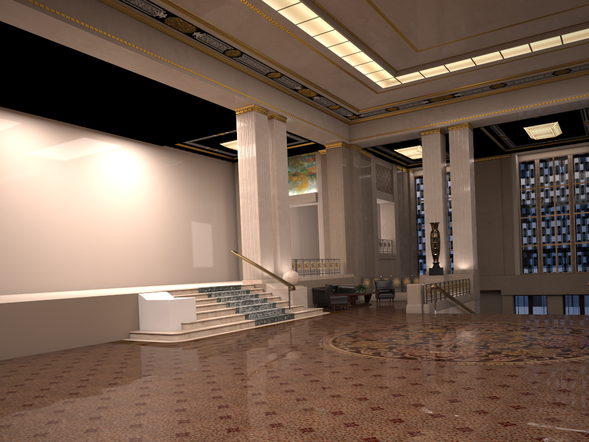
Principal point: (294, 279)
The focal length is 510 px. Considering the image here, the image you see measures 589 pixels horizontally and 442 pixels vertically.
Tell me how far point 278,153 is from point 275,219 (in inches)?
83.5

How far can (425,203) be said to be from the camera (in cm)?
1909

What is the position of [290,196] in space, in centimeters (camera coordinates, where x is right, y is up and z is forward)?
(-16, 362, 2219)

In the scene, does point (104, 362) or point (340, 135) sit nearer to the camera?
point (104, 362)

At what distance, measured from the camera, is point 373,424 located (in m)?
4.24

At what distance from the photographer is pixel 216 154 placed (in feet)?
71.8

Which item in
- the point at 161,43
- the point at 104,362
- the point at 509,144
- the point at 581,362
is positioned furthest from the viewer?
the point at 509,144

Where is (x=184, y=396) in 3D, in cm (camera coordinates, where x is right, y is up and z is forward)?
(-120, -127, 550)

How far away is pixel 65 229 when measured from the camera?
634 inches

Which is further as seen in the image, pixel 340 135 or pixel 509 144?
pixel 509 144

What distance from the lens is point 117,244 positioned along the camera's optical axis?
17.8m

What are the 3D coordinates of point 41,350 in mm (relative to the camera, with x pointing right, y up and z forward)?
(-4616, -1306, 9252)

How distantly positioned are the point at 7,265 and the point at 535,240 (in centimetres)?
2167

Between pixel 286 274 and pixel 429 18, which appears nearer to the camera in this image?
pixel 429 18

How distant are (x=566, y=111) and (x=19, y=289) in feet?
60.6

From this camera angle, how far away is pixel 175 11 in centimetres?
1137

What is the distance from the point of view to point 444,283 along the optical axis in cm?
1543

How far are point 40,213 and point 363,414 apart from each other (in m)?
14.1

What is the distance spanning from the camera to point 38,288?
50.2 feet

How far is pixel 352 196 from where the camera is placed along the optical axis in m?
20.7

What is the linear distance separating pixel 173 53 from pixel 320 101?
672 centimetres

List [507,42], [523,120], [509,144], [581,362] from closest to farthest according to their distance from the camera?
[581,362] → [507,42] → [523,120] → [509,144]

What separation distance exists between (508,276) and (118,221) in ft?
56.6
